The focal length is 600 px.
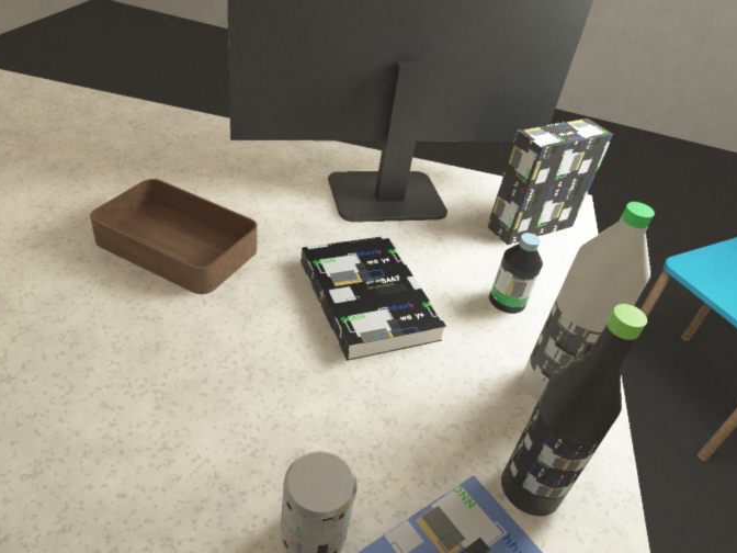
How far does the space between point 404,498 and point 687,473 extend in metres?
1.420

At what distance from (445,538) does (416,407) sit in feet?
0.635

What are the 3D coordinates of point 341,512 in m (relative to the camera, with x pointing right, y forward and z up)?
(-0.026, 0.582, -0.230)

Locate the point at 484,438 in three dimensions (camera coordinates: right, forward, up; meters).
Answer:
(0.154, 0.800, -0.215)

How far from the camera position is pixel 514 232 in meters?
1.126

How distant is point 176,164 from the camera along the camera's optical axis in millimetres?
1210

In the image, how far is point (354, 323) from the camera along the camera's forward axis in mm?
886

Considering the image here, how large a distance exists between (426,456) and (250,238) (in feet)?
1.492

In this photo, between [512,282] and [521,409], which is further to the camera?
[512,282]

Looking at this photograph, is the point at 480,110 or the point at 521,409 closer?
the point at 521,409

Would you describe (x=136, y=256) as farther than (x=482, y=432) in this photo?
Yes

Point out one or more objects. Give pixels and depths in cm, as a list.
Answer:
- bottle (517, 275): 94.7 cm
- box (547, 179): 107.4 cm
- can (317, 504): 58.1 cm

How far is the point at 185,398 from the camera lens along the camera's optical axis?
78.4 cm

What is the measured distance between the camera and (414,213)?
116.8cm

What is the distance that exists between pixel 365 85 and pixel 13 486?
789mm

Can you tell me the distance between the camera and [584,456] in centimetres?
64.5

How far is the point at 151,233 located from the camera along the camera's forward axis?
1029mm

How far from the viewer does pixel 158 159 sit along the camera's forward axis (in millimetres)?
1214
